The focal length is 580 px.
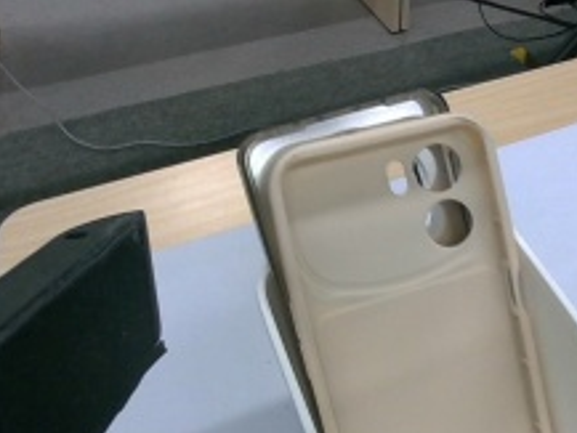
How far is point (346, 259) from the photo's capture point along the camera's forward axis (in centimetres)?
20.7

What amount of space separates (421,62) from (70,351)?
5.569 feet

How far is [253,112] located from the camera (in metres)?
1.558

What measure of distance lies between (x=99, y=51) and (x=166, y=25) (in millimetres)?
230

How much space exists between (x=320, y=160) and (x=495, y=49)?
1.670 meters

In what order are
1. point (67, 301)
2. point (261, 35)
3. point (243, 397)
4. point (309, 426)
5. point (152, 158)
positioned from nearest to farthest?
point (67, 301) < point (309, 426) < point (243, 397) < point (152, 158) < point (261, 35)

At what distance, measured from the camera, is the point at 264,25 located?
1.902 m

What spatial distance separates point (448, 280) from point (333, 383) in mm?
56

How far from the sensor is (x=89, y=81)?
5.771ft

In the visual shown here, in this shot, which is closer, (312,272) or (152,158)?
(312,272)

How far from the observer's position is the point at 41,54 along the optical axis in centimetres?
189.5

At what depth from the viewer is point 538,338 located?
0.669ft

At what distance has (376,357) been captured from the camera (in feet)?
0.686

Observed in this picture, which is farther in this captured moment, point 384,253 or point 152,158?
point 152,158

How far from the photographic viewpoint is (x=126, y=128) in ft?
5.139

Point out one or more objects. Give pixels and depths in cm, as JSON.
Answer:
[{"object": "case", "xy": [410, 320], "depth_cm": 20.9}]

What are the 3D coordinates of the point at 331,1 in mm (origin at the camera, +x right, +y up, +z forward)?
(150, 751, 1982)

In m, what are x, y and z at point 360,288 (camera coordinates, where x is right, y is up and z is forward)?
(0.027, -0.026, 0.209)
